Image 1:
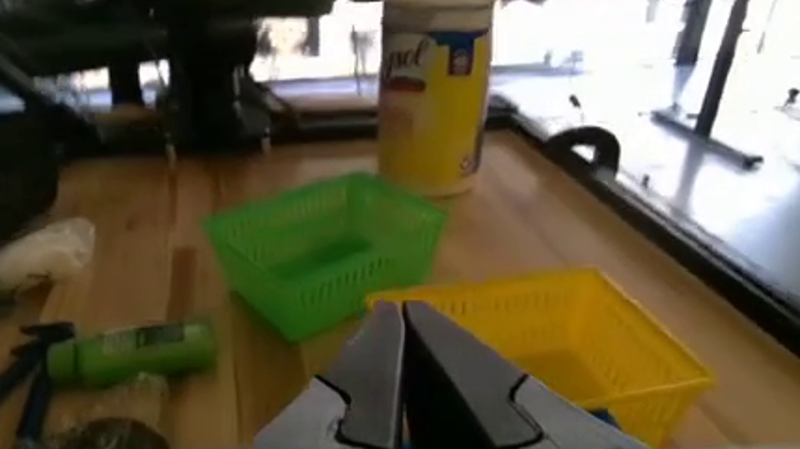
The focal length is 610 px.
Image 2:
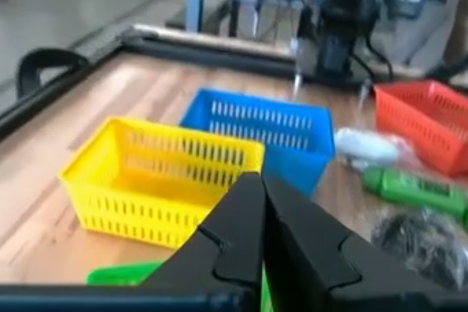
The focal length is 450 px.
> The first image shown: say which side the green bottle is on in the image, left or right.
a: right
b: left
b
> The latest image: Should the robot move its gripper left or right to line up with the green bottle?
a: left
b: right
b
